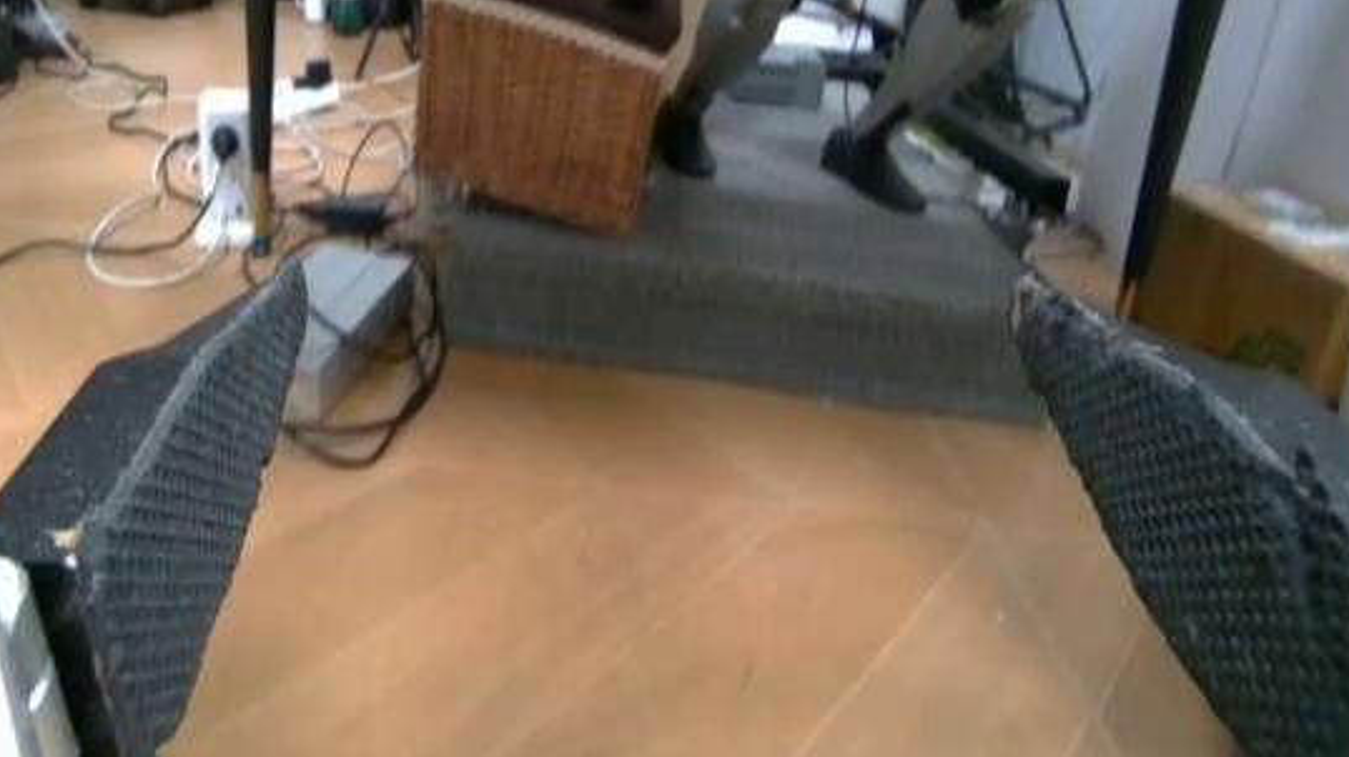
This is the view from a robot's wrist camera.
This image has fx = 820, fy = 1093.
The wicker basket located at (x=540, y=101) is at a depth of 100.2 cm.
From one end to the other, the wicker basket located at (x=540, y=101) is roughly 28.8 cm.
